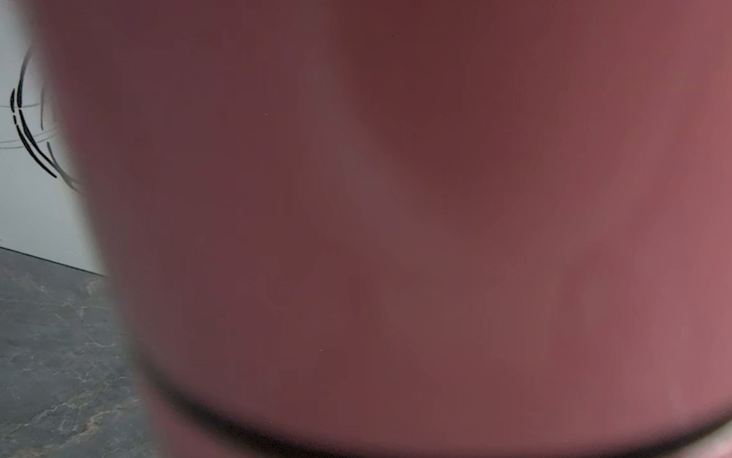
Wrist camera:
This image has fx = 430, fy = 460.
Find the depth of the spot at pixel (57, 203).
Answer: It's roughly 0.741 m from the lens.
I'd like to know how much farther the spot at pixel (43, 256) is than the spot at pixel (91, 333) from where the camera is.
Answer: 0.114 m, approximately.
How distant is the spot at pixel (91, 333) from the spot at pixel (31, 441)?
Answer: The distance is about 0.207 m.
Could you estimate how far the spot at pixel (31, 441) is from the camera?
Answer: 0.465 m from the camera.
Give me the range from the camera to the spot at pixel (69, 294).
Answer: The depth is 0.698 m.
how far away is the spot at pixel (105, 321) from the camera in this shot
Answer: Roughly 0.707 m from the viewpoint.
